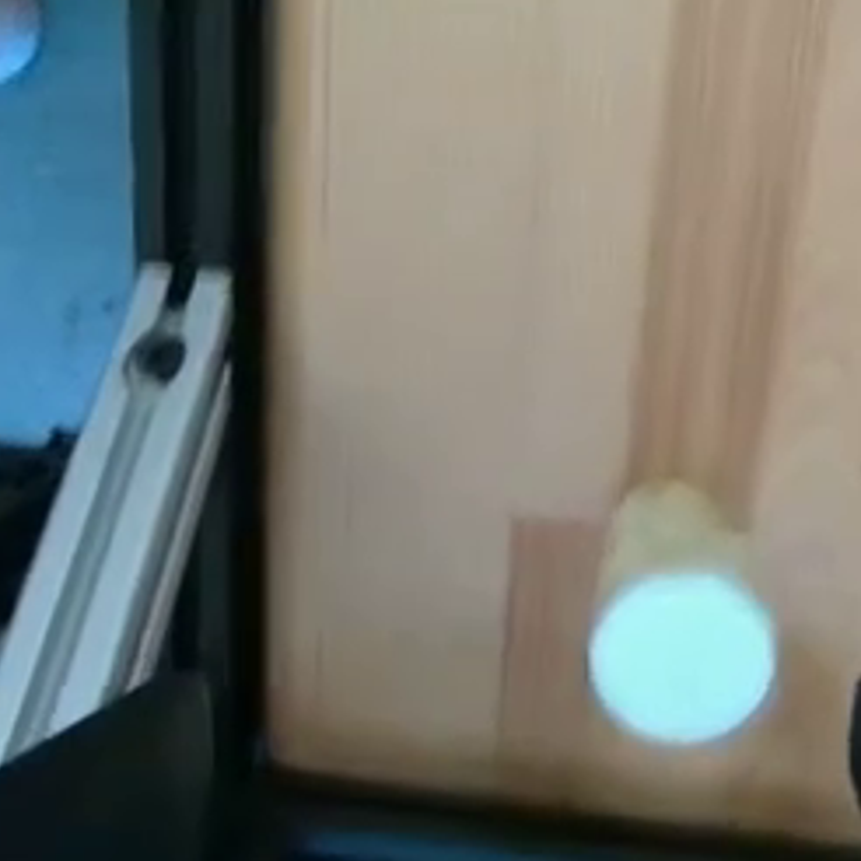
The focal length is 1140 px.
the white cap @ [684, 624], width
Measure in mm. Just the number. 26
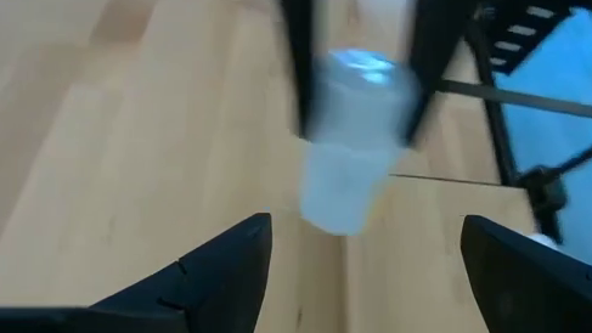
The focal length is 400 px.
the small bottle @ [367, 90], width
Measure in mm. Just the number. 33
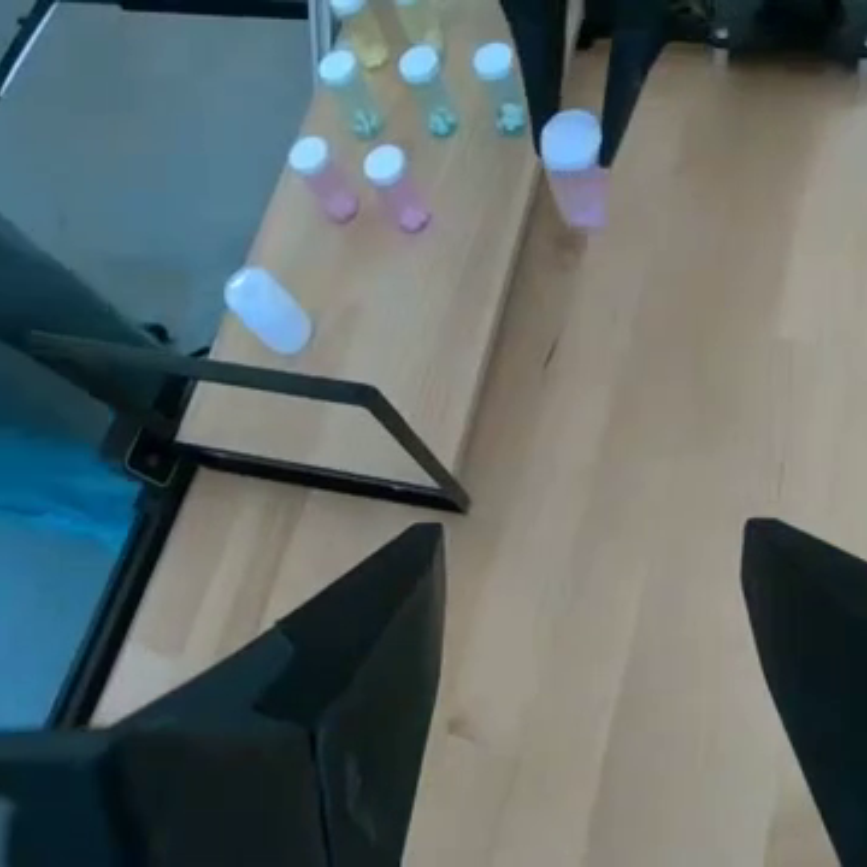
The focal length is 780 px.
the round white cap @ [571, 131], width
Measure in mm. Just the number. 26
